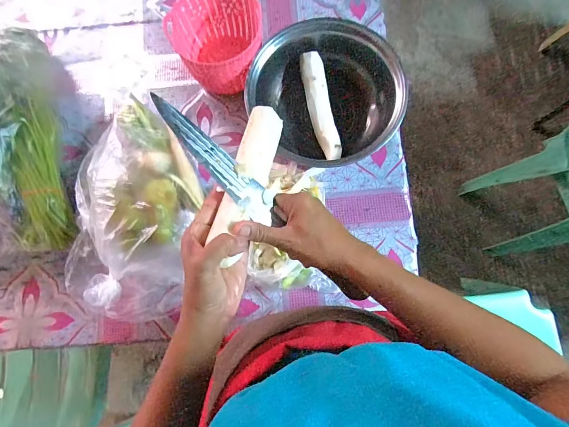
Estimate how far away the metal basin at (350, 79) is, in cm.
62.3
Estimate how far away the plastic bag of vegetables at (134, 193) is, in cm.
58.9
